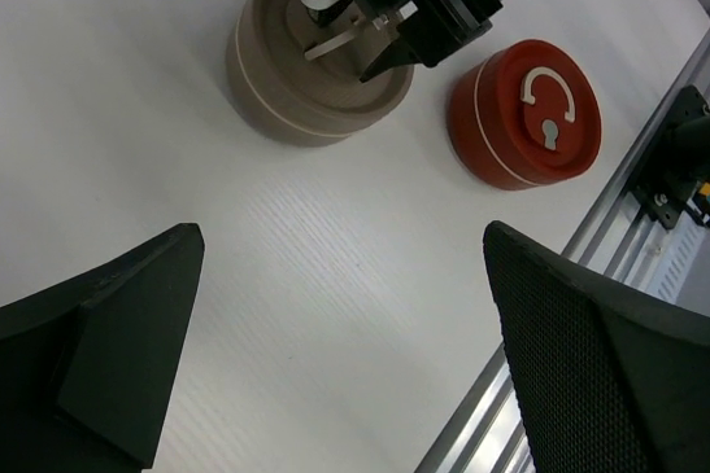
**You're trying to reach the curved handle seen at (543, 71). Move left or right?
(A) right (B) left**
(A)

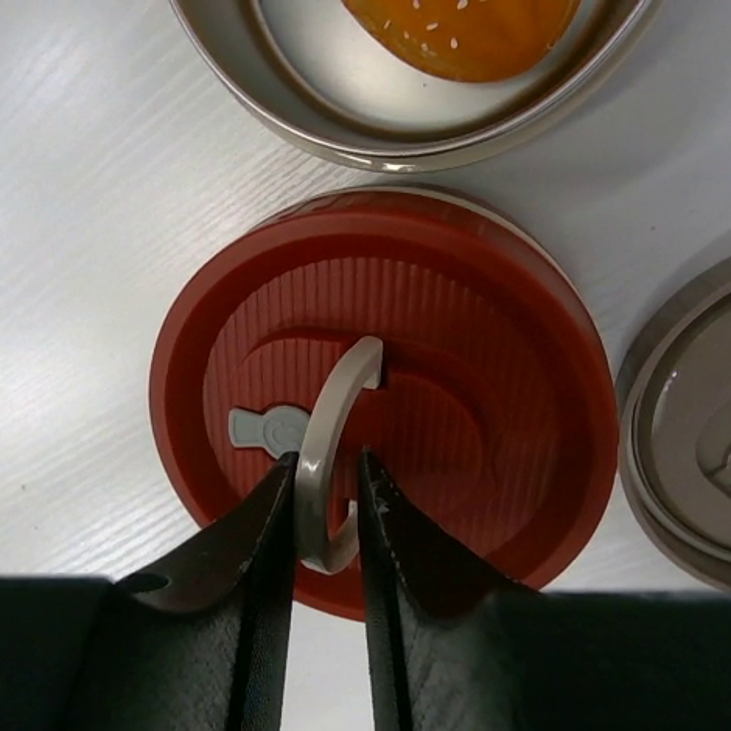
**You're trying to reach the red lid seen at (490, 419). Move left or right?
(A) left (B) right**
(B)

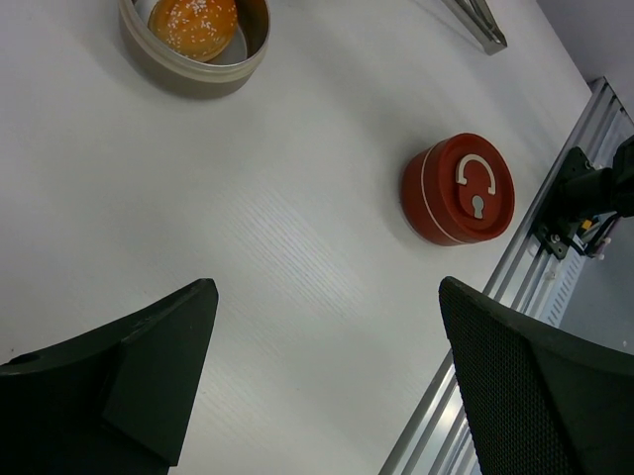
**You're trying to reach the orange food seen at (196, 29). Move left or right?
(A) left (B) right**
(A)

